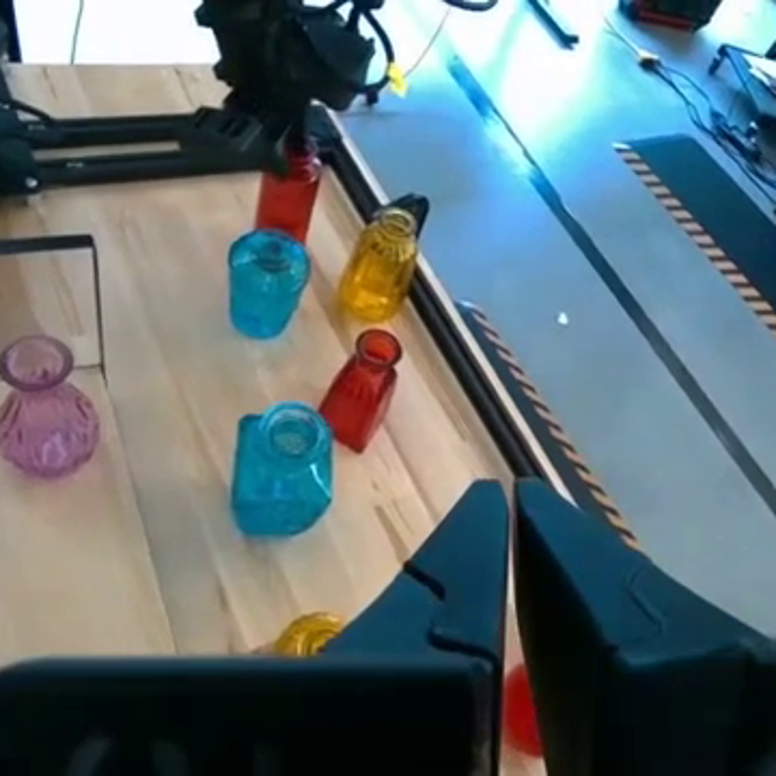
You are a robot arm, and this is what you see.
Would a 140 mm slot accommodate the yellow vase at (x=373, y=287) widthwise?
yes
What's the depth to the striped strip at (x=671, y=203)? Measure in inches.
I'd say 104 in.
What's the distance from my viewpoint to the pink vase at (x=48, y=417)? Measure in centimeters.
It's roughly 42 cm from the lens.
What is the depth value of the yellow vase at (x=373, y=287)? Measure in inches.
26 in from the camera.
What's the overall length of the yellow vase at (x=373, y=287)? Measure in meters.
Approximately 0.11 m.
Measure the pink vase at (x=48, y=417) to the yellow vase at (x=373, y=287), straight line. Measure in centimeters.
It's about 32 cm.
